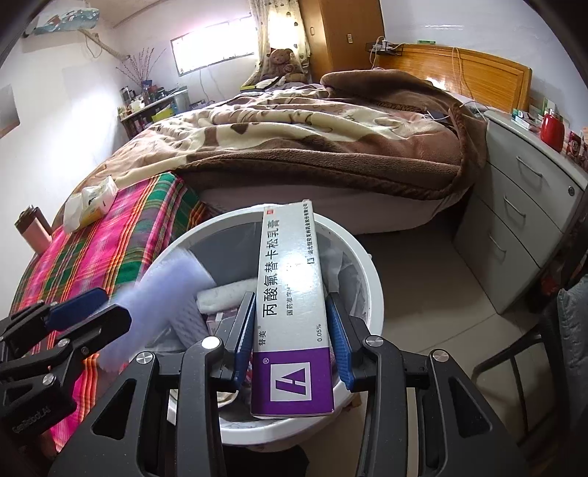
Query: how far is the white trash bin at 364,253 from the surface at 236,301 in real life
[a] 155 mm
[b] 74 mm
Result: a
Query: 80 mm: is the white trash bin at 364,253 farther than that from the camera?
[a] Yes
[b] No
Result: a
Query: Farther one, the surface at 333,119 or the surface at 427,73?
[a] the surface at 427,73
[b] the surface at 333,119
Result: a
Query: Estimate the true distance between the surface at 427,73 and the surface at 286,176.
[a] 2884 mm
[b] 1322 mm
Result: b
